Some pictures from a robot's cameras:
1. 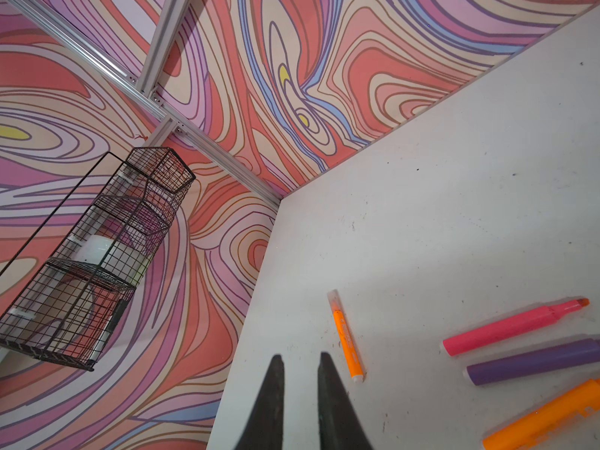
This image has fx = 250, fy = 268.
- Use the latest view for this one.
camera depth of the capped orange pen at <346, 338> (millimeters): 356
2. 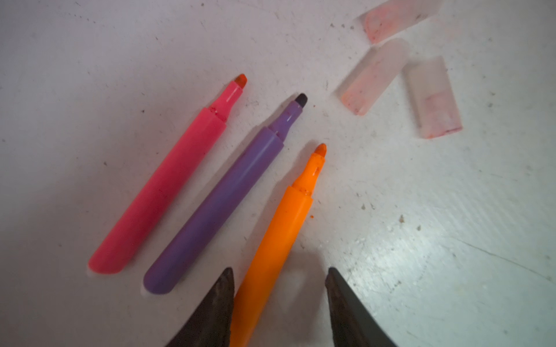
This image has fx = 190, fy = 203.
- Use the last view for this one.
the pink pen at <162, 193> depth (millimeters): 100
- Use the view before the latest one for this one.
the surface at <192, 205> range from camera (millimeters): 670
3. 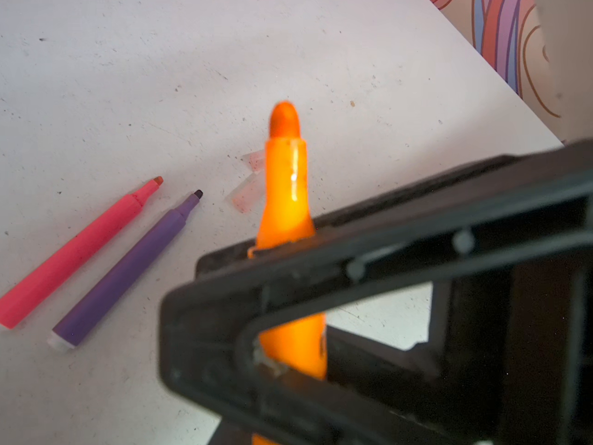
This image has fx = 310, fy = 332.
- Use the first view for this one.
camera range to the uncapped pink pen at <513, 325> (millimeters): 232
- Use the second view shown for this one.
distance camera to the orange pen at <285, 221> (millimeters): 93
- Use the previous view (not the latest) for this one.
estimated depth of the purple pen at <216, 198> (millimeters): 97
